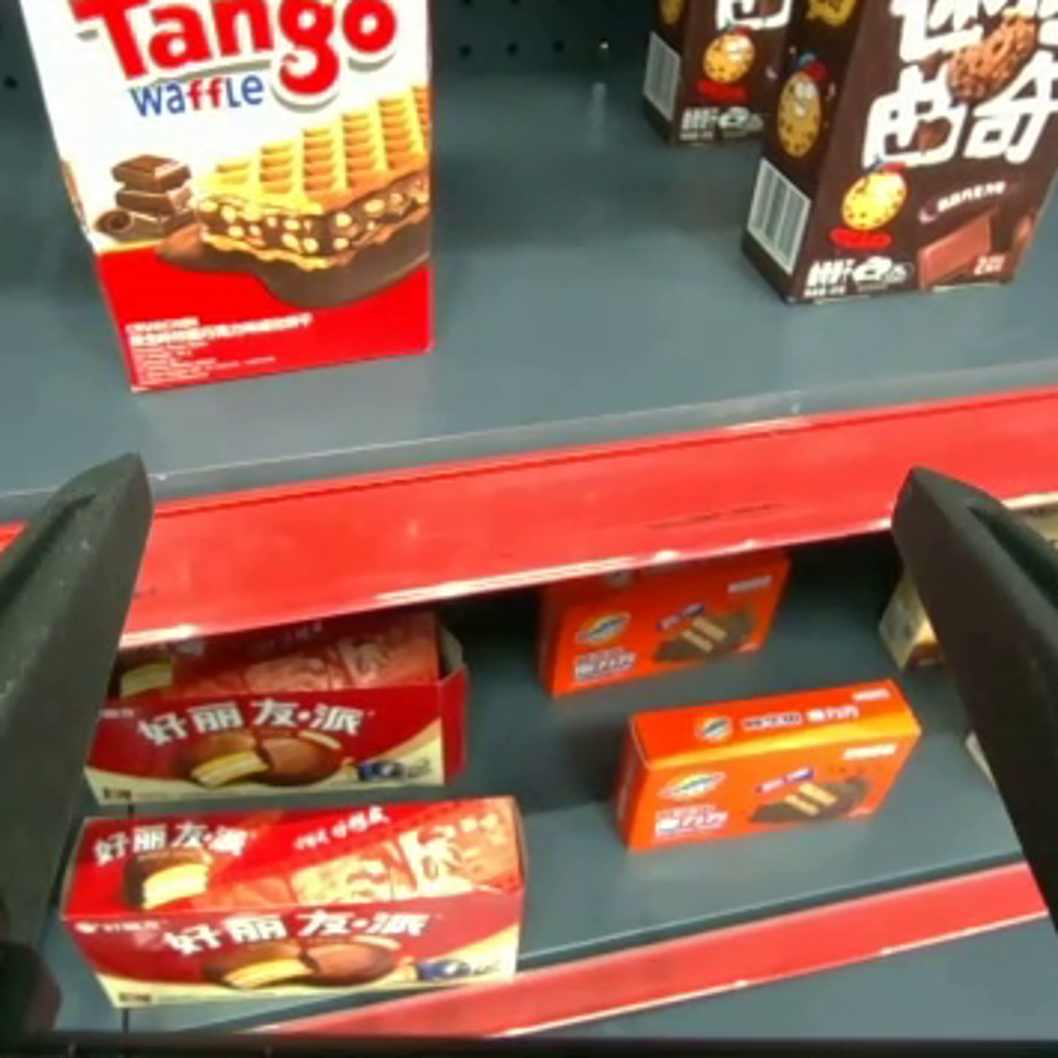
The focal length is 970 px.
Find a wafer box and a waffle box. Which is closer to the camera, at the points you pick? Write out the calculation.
Wafer box: at (758, 764), depth ≈ 56.7 cm
Waffle box: at (236, 93), depth ≈ 26.7 cm
Compare the depths: 26.7 < 56.7
Closer: waffle box
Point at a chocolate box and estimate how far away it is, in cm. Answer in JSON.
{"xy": [937, 75], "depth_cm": 28.7}
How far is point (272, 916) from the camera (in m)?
0.48
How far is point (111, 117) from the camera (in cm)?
26.3
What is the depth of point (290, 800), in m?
0.63
